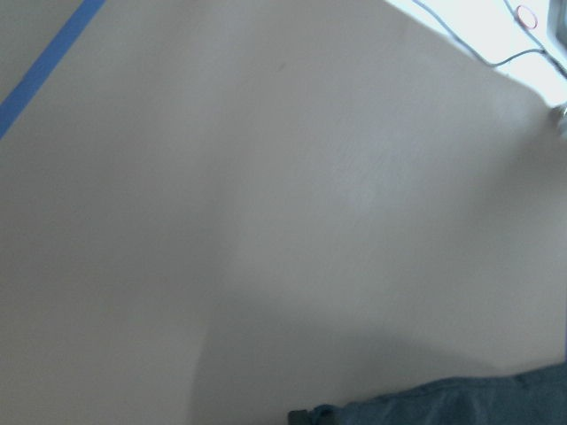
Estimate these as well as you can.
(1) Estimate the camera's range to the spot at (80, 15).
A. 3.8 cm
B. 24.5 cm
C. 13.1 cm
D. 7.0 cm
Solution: B.
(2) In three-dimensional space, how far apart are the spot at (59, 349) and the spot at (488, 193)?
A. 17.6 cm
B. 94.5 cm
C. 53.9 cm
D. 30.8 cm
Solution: D.
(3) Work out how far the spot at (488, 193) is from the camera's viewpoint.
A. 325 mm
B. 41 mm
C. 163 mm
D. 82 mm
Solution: A.
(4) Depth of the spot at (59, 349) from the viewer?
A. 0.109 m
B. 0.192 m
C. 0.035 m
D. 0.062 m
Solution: B.
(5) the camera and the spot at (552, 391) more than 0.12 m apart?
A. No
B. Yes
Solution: B.
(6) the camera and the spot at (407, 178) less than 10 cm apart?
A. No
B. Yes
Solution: A.
